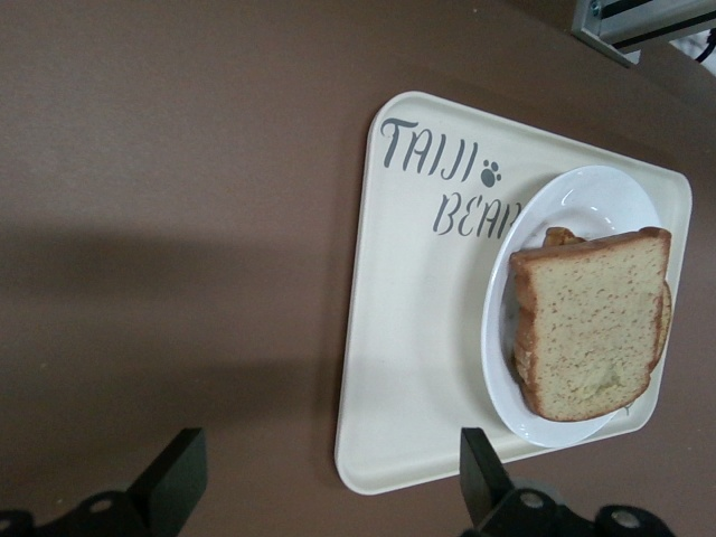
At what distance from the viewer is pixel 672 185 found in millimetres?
416

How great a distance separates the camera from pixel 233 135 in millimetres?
228

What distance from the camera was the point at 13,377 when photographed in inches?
7.76

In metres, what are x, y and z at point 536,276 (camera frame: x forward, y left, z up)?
(0.288, -0.117, -0.002)

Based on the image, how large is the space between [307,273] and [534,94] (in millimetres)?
223

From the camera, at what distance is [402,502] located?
0.321 m

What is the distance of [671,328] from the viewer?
47.3 cm

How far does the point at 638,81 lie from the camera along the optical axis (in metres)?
0.383

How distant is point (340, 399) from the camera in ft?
0.919

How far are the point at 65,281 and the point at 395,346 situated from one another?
193 millimetres

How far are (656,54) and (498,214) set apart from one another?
0.234m

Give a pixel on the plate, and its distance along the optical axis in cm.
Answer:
[582, 196], 33.5 cm

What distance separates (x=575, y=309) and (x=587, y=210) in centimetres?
9.5

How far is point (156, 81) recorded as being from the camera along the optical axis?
0.682ft

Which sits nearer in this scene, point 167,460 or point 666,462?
point 167,460

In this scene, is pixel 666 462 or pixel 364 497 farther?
pixel 666 462

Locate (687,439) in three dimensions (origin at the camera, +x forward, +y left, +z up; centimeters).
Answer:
(52.8, -40.0, -20.3)
